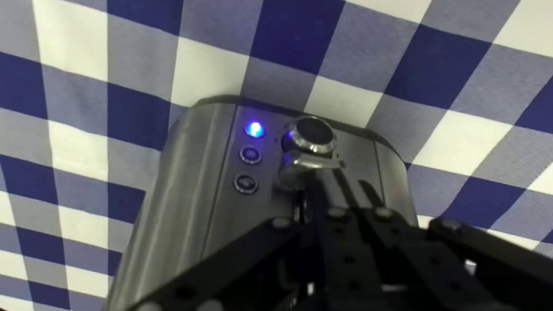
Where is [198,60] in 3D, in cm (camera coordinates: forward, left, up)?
(22.0, 4.4, 5.4)

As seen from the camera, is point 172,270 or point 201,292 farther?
point 172,270

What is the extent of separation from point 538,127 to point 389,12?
0.383 ft

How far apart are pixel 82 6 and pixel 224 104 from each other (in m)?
0.092

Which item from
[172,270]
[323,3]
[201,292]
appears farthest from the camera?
[323,3]

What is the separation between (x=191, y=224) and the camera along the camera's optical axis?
0.519 ft

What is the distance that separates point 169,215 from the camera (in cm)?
16.4

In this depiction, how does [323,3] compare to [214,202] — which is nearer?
[214,202]

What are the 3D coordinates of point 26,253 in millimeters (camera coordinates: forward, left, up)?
(353, 231, -90)

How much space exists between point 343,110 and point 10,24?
0.196 meters

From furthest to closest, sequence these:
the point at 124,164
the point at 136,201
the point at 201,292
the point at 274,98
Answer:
the point at 136,201
the point at 124,164
the point at 274,98
the point at 201,292

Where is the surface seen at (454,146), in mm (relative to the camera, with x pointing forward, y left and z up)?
(246, -110, 5)

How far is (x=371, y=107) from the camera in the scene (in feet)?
0.761

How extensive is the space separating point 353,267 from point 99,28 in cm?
19.1

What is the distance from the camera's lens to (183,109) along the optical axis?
241 mm

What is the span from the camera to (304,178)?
17.5 cm

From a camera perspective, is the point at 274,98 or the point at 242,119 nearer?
the point at 242,119

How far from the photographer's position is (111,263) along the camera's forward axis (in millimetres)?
353

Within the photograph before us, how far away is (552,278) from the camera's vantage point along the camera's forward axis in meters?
0.101

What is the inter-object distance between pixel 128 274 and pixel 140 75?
124 mm

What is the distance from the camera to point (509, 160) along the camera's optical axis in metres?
0.249

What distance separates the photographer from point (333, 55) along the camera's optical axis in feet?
0.699

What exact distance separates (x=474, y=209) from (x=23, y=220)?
0.355 m
